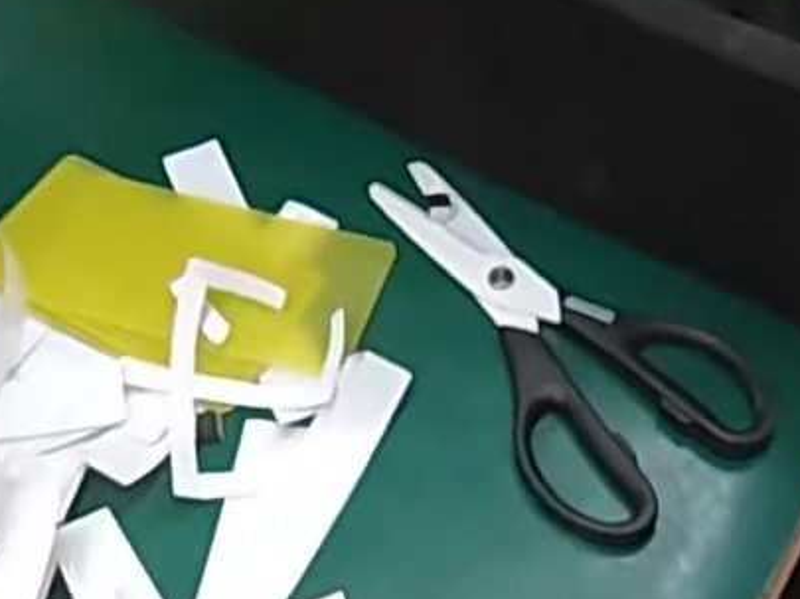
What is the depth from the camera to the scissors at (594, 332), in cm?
46.7
